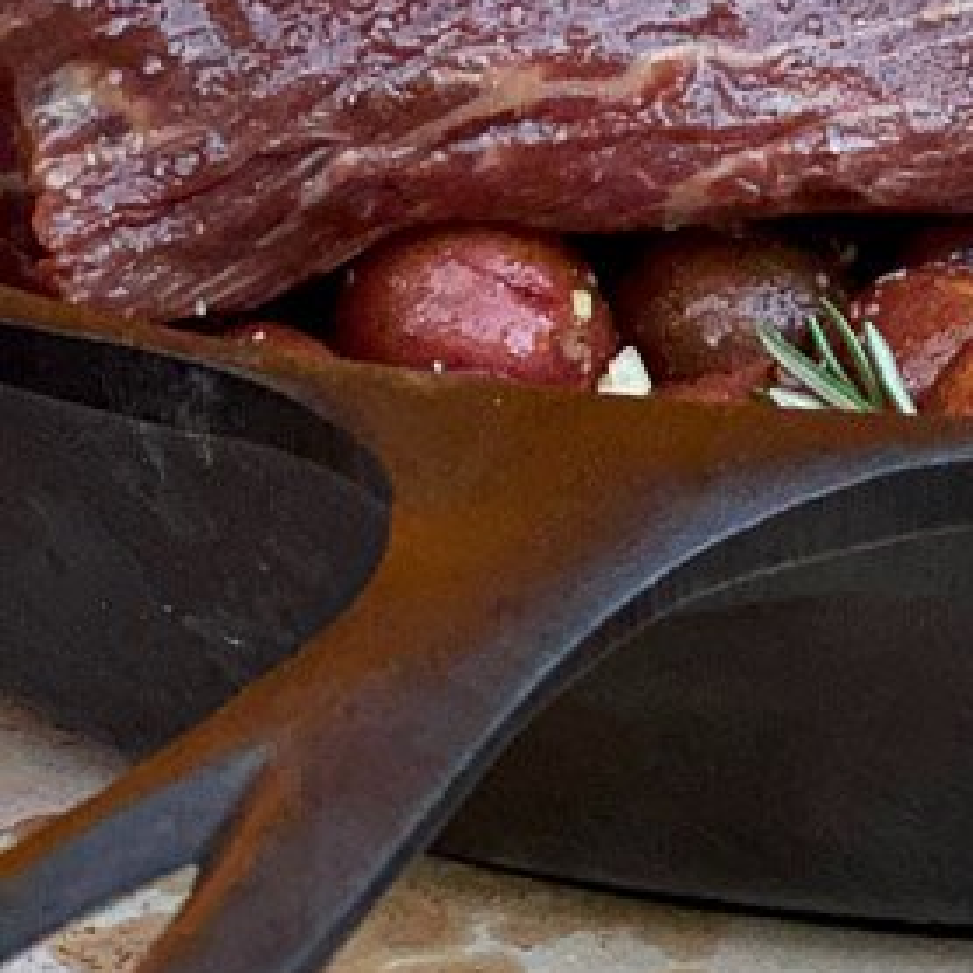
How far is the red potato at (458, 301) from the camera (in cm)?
94.4
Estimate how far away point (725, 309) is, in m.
0.96
